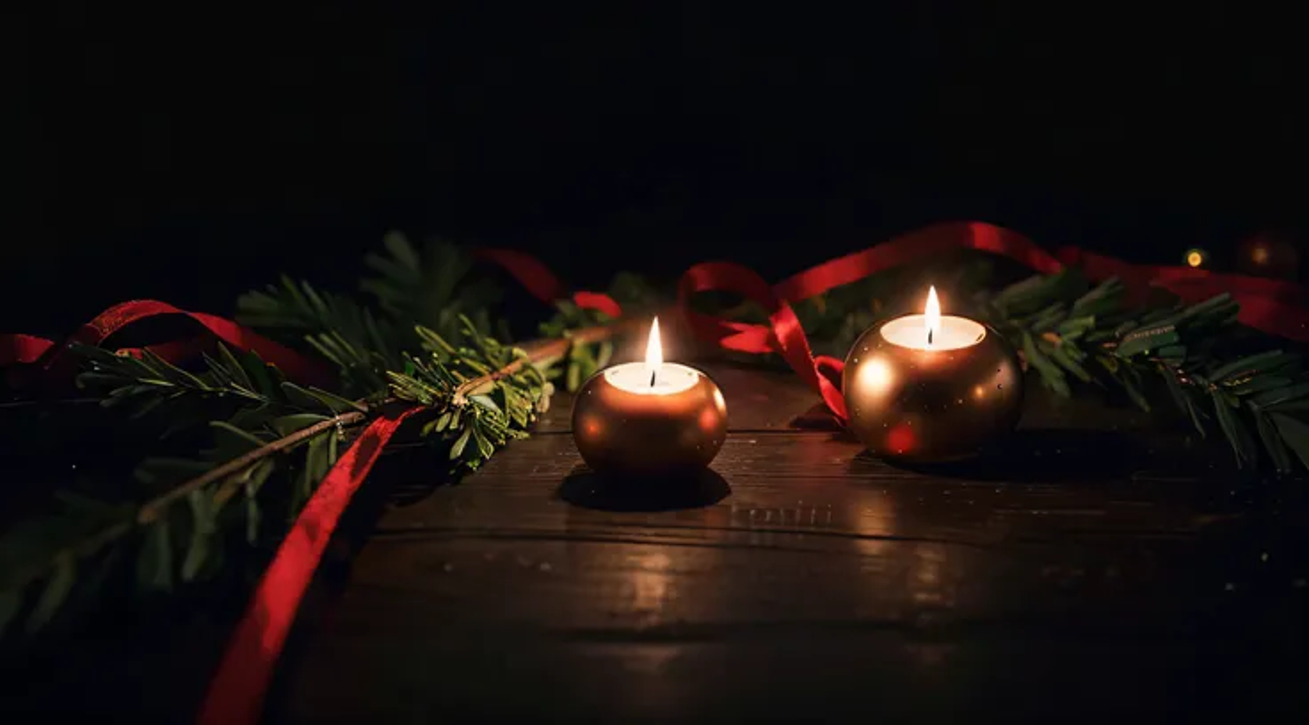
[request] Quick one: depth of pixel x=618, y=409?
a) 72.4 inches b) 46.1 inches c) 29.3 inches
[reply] c
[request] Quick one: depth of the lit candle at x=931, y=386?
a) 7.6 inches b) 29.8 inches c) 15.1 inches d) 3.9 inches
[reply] b
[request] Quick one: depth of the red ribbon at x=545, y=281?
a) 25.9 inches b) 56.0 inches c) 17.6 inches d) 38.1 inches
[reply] d
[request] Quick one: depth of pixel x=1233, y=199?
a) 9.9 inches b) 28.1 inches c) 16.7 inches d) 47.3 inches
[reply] d
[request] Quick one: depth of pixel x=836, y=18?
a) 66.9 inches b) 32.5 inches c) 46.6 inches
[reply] c
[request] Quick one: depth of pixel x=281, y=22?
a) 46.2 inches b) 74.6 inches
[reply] a
